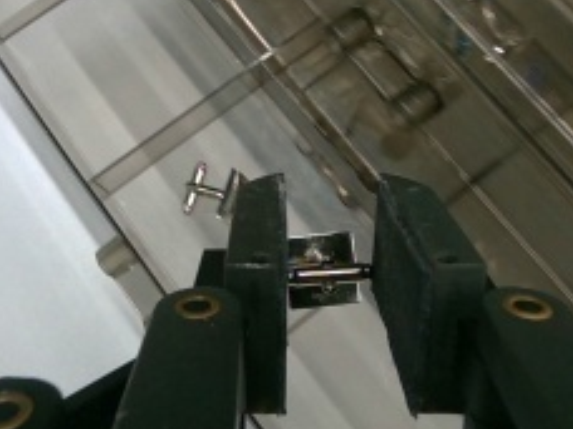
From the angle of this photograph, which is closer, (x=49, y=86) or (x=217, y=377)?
(x=217, y=377)

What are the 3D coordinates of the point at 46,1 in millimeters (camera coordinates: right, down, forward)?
(-104, -93, 231)

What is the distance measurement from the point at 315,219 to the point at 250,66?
0.229ft

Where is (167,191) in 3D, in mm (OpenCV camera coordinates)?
(-46, -9, 213)

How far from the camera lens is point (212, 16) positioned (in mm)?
228

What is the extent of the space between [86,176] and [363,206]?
0.355ft

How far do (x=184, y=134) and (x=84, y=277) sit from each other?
0.220 ft

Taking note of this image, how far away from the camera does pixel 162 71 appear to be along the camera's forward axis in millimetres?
226

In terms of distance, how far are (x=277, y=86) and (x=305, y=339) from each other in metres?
0.099

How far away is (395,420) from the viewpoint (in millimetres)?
197

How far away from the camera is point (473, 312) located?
74mm

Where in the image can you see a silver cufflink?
(325, 267)

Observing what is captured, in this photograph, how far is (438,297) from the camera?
0.240 feet

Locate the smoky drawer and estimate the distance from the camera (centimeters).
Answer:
(131, 74), 22.5 centimeters

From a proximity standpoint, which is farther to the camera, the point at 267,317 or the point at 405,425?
the point at 405,425

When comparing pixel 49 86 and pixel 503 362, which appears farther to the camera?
pixel 49 86

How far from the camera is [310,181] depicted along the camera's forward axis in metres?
0.217

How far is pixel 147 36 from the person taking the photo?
230 millimetres

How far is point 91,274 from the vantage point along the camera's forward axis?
0.203 meters
